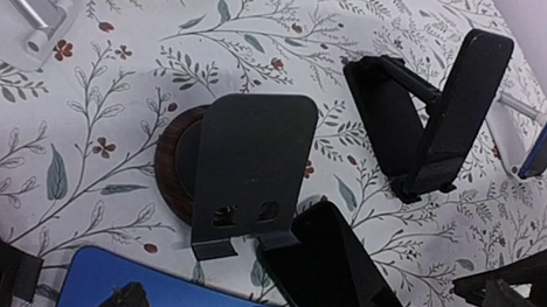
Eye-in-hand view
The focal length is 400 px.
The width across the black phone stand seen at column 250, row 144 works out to 7.7 cm.
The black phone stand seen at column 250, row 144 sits 21.0 cm from the camera.
